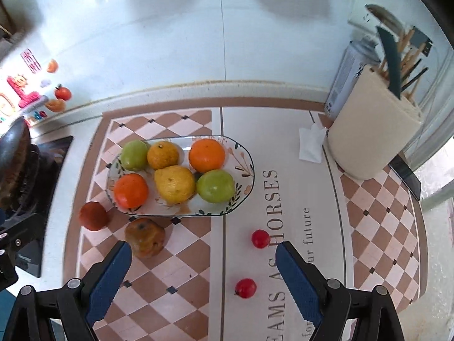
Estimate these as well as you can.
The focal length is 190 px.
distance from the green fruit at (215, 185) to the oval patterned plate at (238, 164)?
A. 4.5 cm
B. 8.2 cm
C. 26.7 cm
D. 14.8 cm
B. 8.2 cm
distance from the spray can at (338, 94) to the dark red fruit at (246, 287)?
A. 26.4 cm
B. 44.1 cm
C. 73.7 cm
B. 44.1 cm
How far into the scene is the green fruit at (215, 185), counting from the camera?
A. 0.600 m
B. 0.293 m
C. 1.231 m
B. 0.293 m
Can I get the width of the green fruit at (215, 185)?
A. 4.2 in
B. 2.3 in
B. 2.3 in
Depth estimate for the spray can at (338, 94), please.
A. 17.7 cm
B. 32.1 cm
B. 32.1 cm
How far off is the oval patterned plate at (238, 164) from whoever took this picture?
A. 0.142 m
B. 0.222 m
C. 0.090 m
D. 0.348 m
D. 0.348 m
